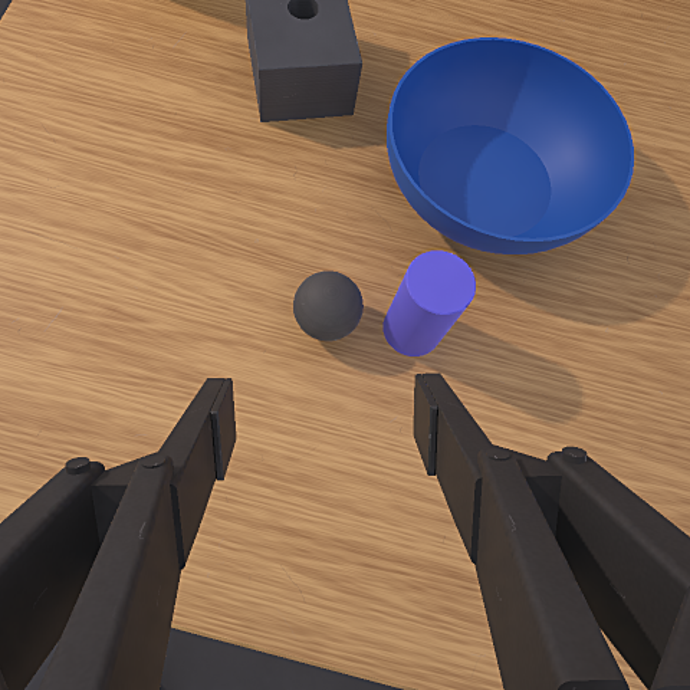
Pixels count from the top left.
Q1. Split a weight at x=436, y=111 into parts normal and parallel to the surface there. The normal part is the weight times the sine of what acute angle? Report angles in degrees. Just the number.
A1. 46

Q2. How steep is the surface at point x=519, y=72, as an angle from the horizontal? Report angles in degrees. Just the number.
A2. 70

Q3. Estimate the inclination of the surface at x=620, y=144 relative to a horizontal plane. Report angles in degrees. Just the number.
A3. 84

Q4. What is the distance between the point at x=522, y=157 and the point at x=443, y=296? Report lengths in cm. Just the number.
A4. 18.3

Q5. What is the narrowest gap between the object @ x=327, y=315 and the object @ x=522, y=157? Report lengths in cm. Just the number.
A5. 6.2

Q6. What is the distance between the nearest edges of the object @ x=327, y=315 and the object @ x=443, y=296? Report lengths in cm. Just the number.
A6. 1.6

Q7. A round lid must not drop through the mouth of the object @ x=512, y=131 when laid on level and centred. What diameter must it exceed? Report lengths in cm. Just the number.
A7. 15.5

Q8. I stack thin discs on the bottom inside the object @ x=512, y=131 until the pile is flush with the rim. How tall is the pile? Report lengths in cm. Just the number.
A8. 5.0

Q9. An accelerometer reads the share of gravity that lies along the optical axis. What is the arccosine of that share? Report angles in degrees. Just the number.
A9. 21

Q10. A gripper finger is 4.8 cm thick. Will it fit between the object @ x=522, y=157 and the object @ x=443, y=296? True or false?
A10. False.

